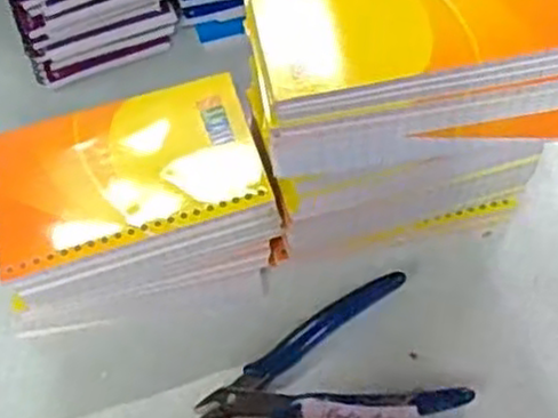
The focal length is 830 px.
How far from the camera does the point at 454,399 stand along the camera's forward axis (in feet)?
1.297

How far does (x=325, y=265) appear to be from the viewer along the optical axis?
1.410ft

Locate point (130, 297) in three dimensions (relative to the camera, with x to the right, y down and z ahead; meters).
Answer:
(-0.076, 0.044, 0.426)

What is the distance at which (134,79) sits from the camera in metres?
0.525

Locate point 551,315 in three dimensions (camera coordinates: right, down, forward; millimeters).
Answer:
(135, 52, 421)

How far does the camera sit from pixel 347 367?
1.363 feet

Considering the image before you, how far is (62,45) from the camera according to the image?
1.627 ft

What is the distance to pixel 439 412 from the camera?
40.1 cm

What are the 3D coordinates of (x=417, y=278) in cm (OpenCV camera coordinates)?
(7.1, 3.4, 42.9)

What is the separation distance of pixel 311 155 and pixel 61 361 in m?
0.173

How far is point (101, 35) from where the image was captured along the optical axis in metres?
0.503

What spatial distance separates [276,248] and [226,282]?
31 mm

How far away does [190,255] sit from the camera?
1.353ft

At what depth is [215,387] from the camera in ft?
1.349
